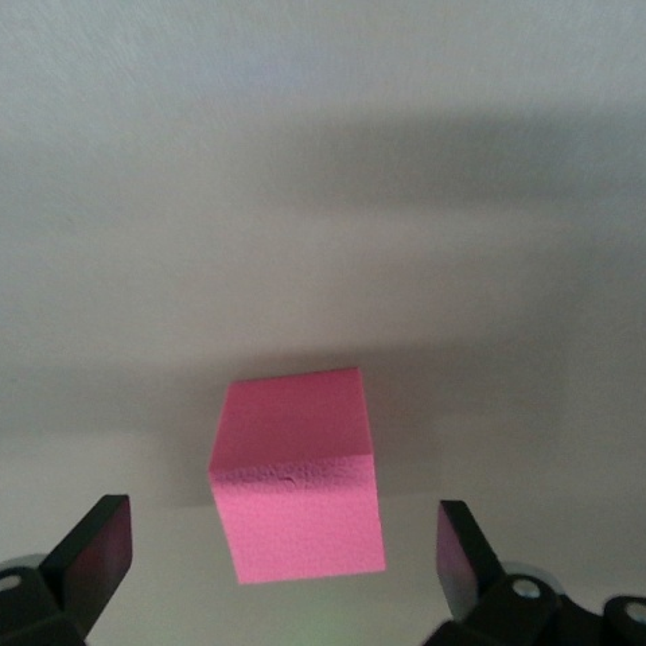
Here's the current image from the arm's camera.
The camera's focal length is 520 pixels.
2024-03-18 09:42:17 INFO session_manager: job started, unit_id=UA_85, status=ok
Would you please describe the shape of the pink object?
It is shaped like a cube or block.
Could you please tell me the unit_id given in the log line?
The unit_id in the log line is UA_85.
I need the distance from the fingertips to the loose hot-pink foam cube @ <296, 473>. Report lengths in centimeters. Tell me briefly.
Something like 2.2 cm.
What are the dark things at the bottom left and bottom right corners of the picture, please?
They are the black fingers of a gripper.
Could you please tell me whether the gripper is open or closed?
Open
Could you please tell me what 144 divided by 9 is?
16
